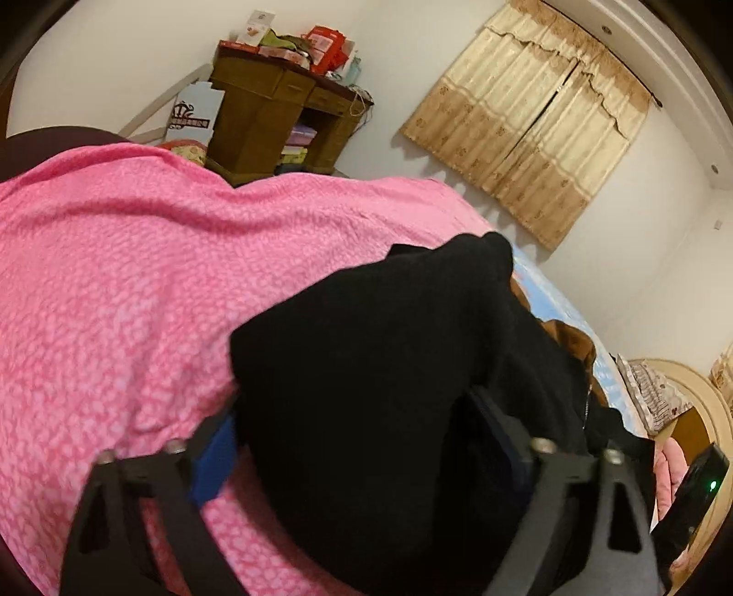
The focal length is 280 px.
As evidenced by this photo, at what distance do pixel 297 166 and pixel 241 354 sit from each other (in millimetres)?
1994

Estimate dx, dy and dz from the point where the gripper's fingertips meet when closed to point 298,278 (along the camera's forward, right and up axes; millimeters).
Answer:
(29, -37, 57)

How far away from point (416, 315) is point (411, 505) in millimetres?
74

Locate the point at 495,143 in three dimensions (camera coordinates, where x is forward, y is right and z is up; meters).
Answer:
(1.609, 0.996, 1.287)

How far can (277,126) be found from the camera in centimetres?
115.3

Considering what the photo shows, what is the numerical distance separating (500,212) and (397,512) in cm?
227.3

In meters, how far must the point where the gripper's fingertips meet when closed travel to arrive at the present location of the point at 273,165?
1.617

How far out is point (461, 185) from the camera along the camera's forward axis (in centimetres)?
189.0

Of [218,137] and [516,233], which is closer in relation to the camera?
[218,137]

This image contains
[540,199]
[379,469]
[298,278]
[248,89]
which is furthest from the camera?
[540,199]

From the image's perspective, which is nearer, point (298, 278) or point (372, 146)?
point (298, 278)

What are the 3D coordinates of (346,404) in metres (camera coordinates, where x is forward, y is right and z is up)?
(0.093, -0.005, -0.030)

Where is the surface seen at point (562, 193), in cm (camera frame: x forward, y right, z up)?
(158.2, 155.5, 94.5)

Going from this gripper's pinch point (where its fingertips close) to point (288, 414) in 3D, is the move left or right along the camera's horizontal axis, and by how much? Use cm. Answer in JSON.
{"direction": "left", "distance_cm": 2.5}

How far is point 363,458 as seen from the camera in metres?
0.089

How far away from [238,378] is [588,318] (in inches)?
106.36

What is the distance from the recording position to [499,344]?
0.111m

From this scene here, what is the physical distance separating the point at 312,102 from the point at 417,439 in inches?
65.38

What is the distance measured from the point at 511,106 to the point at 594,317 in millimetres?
1887

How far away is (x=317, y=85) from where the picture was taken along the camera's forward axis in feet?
3.671

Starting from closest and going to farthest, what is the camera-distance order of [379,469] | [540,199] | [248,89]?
[379,469] → [248,89] → [540,199]

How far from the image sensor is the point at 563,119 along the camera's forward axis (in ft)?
4.256

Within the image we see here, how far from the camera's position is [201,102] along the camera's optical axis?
0.947m

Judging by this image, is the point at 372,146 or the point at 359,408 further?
the point at 372,146

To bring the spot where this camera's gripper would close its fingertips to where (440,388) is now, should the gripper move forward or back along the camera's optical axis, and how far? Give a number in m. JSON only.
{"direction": "back", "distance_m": 0.029}

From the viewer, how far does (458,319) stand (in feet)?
0.363

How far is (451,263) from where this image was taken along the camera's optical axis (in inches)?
4.60
